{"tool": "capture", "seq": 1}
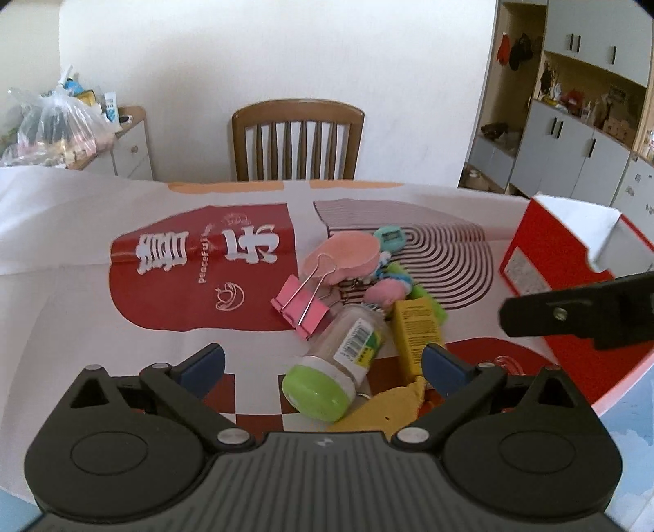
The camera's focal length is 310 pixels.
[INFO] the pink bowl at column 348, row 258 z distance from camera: 28 cm.
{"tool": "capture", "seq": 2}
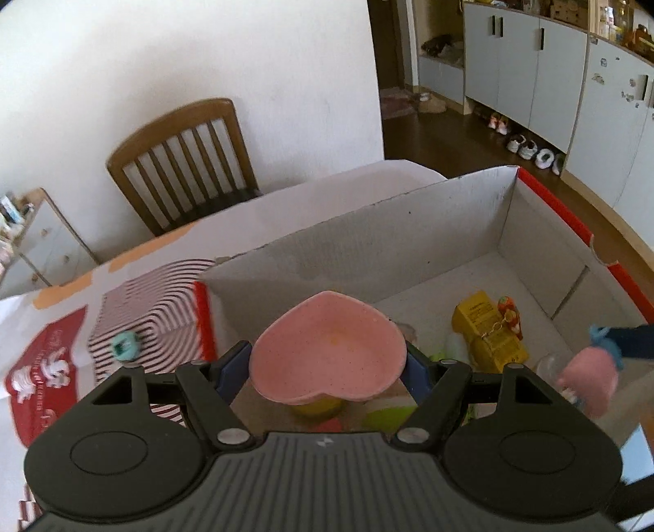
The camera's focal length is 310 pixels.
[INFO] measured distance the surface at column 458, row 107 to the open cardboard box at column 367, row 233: 250 cm.
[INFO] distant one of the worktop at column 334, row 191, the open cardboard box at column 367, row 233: The worktop.
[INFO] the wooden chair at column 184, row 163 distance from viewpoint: 92 cm.
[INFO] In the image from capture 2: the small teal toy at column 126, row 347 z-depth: 27 cm.
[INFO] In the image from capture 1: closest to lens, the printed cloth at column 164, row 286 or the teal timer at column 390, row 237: The printed cloth.
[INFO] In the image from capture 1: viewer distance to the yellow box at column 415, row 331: 22 cm.
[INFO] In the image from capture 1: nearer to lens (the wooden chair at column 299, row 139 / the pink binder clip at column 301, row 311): The pink binder clip.
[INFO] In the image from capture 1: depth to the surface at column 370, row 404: 18 cm.
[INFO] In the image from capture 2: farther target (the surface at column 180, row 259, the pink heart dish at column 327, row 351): The surface at column 180, row 259.
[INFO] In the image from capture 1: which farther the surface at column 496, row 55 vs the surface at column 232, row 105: The surface at column 496, row 55.
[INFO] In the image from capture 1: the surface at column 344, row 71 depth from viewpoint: 88 cm.
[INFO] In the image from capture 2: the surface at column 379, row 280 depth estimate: 26 cm.
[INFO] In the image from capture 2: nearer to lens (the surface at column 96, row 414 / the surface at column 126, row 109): The surface at column 96, row 414.
